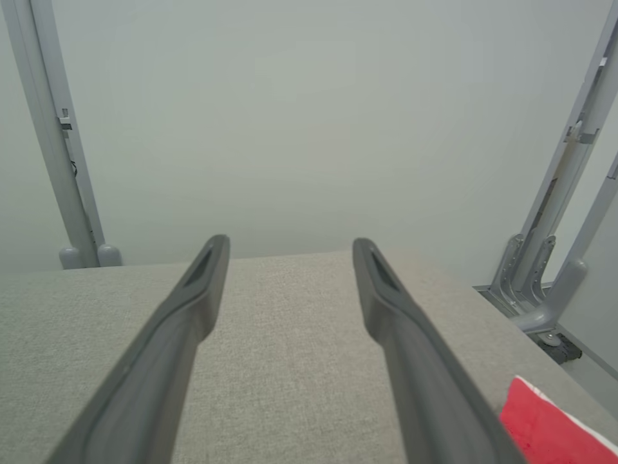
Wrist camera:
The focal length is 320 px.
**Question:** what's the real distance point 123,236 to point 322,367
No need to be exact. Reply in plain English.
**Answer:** Around 0.53 m, point to point.

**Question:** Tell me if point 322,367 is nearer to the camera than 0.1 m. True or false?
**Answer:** False.

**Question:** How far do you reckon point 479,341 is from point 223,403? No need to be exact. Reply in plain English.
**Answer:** Best guess: 0.23 m.

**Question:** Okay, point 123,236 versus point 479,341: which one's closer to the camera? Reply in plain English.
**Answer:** Point 479,341 is in front.

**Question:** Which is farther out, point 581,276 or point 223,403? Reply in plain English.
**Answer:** That's point 581,276.

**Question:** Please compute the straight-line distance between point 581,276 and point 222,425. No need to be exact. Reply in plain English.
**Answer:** ~0.80 m

